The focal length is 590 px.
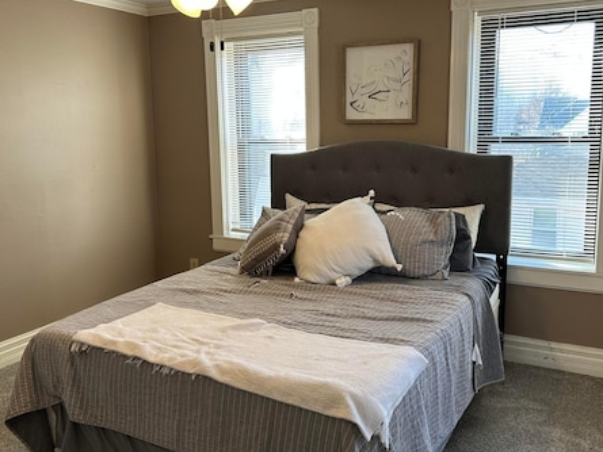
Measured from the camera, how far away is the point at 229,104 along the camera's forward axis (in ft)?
14.7

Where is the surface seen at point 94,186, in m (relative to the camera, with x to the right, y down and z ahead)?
(-1.51, -0.29, 4.28)

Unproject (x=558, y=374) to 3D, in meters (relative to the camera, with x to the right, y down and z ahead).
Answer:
(1.53, 0.88, 3.49)

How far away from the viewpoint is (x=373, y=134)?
153 inches

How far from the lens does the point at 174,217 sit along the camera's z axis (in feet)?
15.8

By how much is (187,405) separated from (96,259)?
2626mm

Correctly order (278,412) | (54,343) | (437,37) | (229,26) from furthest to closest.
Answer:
(229,26), (437,37), (54,343), (278,412)

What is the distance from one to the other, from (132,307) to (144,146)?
2.33m

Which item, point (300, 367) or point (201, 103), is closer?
point (300, 367)

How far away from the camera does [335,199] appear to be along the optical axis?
3.85 metres

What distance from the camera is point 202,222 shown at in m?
4.68

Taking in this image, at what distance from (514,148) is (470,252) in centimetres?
79

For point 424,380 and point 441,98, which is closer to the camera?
point 424,380

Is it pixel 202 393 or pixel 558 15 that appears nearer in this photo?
pixel 202 393

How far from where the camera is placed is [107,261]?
4454mm

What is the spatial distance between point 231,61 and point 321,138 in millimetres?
982

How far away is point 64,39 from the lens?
13.0ft

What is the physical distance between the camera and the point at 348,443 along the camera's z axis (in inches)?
67.4

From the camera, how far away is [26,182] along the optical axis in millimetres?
3794

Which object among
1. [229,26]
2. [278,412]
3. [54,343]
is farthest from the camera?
[229,26]

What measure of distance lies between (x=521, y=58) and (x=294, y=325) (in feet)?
7.17

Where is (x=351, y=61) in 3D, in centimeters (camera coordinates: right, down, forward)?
(33, -109, 386)

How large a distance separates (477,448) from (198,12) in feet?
7.48
